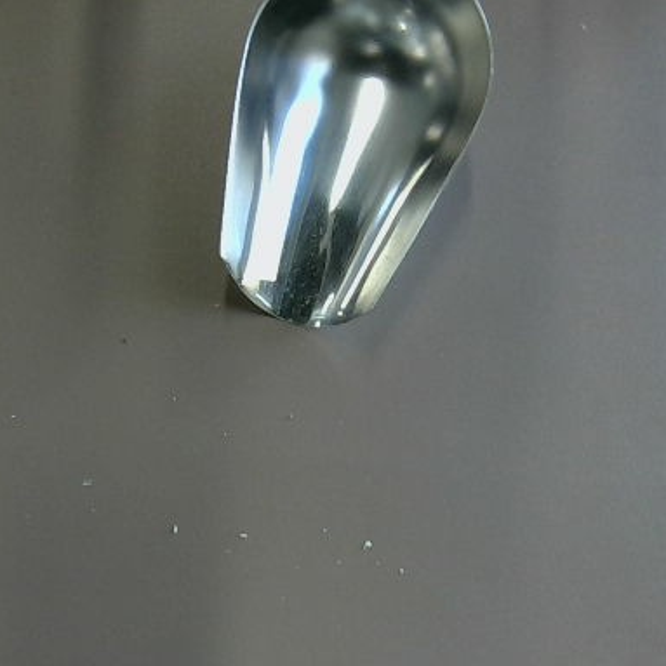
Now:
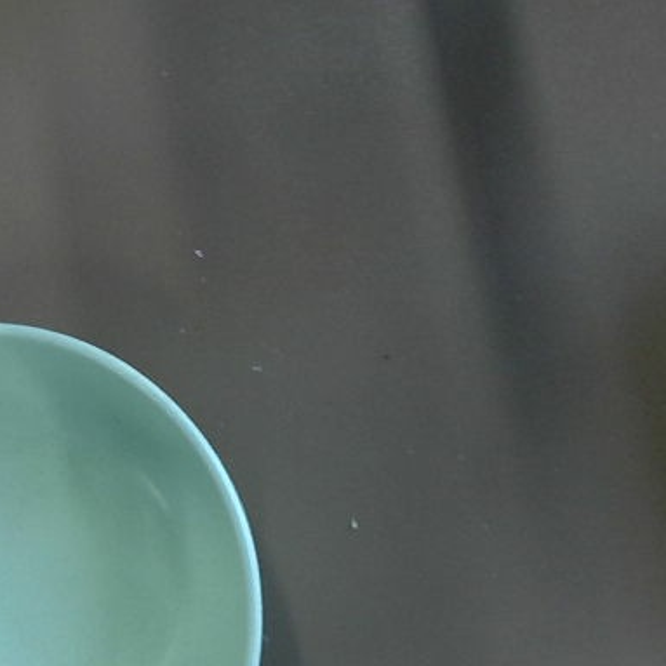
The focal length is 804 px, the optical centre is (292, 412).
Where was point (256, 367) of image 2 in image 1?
out of view
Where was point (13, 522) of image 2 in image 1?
out of view
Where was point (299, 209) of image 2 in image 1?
out of view
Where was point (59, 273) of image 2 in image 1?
out of view
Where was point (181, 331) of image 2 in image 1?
out of view
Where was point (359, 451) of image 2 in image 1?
out of view
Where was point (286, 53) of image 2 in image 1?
out of view
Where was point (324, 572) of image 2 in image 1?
out of view
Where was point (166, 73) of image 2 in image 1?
out of view
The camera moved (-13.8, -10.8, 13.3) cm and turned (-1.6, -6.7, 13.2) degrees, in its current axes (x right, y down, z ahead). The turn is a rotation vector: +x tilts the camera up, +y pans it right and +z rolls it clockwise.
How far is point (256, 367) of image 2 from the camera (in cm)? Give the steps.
Match in image 1: out of view, so can't triangulate
Estimated depth ≈ 23.8 cm
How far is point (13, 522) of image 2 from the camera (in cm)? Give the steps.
Match in image 1: out of view, so can't triangulate
Estimated depth ≈ 24.3 cm
